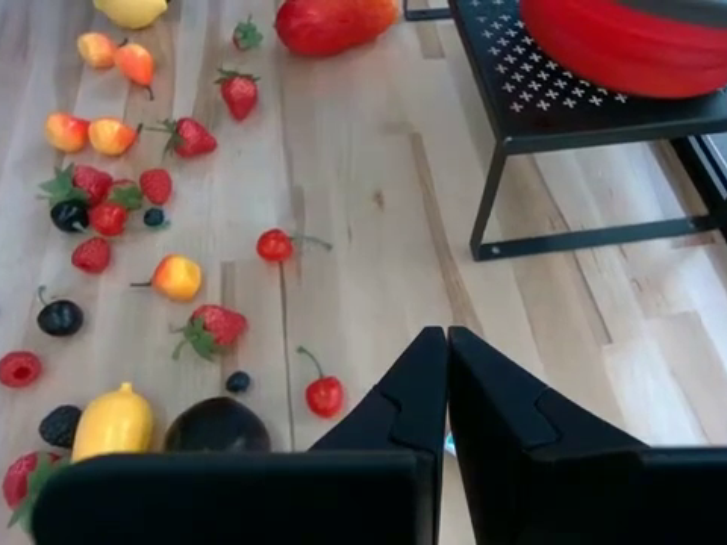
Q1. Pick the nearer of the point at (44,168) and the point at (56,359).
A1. Pretty sure it's the point at (56,359).

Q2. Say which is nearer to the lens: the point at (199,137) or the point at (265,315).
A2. Should be the point at (265,315).

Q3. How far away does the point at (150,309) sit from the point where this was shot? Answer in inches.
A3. It's about 14.3 in away.

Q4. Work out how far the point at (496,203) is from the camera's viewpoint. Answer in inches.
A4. Around 15.7 in.

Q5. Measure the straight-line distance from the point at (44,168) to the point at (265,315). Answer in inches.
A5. My estimate is 9.3 in.

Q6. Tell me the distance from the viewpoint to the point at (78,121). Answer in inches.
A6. The depth is 16.8 in.

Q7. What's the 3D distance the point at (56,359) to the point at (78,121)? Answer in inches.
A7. The distance is about 8.0 in.

